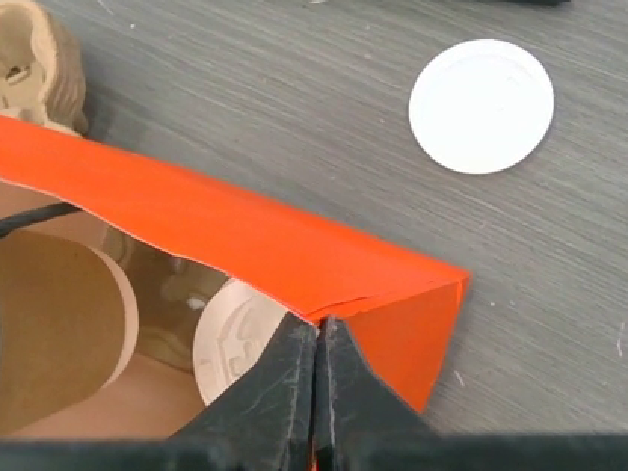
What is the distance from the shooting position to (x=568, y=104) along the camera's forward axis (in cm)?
43.2

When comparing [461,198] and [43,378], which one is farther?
[461,198]

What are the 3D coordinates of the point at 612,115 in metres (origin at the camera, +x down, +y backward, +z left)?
(-0.078, -0.423, -0.195)

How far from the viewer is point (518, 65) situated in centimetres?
42.4

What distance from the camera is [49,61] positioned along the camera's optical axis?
1.449ft

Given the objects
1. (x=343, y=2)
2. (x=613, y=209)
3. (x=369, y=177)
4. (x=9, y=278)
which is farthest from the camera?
(x=343, y=2)

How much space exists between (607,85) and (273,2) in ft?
0.827

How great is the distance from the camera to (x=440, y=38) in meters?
0.468

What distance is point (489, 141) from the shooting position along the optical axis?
16.65 inches

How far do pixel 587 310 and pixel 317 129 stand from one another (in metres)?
0.217

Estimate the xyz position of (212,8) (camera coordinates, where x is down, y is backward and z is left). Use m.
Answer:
(-0.179, -0.519, 0.080)

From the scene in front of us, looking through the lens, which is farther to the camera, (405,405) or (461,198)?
(461,198)

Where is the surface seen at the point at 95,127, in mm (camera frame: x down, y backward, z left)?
(-83, -509, 168)

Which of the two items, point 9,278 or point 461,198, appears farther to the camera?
point 461,198

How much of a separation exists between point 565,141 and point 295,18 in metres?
0.219

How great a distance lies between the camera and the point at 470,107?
0.430 meters

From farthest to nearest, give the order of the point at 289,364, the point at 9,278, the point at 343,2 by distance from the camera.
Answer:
1. the point at 343,2
2. the point at 9,278
3. the point at 289,364

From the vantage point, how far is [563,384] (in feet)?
1.250

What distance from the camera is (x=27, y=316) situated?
0.654 ft

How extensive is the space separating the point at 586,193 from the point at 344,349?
342mm

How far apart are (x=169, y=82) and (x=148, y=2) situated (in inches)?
3.15

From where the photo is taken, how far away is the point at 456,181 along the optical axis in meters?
0.433

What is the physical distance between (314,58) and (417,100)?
9.2 centimetres
